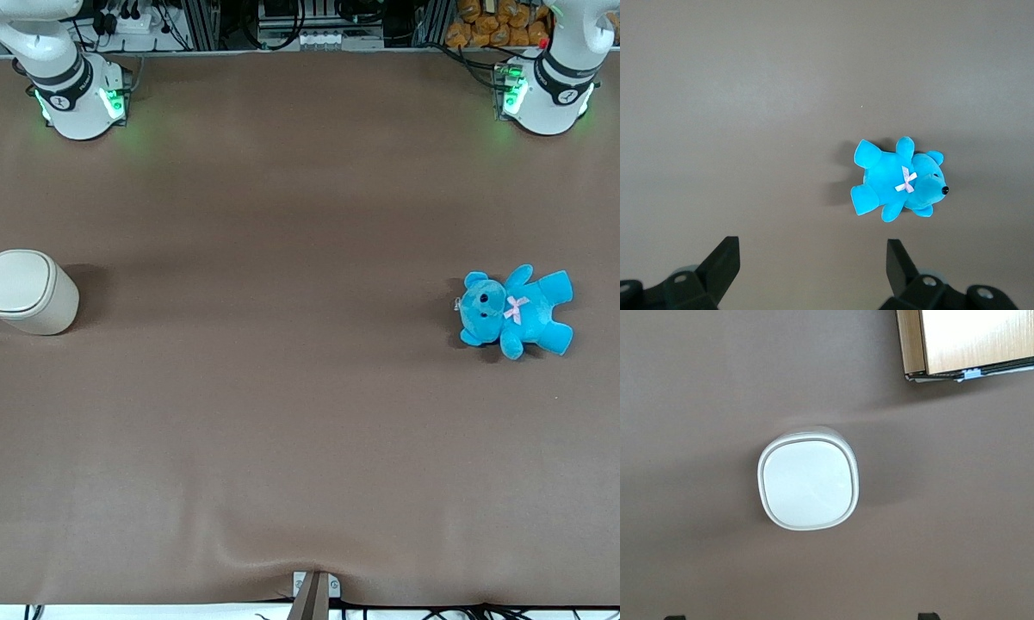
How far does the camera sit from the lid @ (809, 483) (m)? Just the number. 0.513
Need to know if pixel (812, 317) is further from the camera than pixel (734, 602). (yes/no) No
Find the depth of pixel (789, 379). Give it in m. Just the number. 0.623
